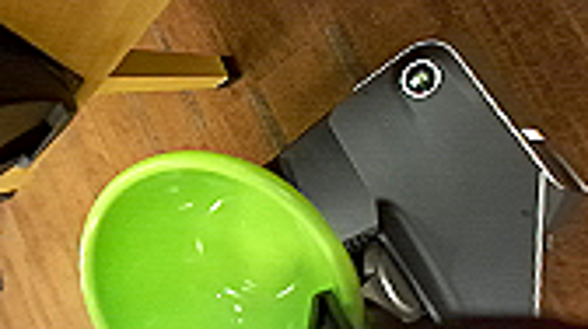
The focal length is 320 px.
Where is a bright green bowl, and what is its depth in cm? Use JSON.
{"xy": [211, 250], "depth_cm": 16.9}
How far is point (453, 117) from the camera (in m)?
0.45
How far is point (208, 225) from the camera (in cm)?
16.8
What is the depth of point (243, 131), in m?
1.06
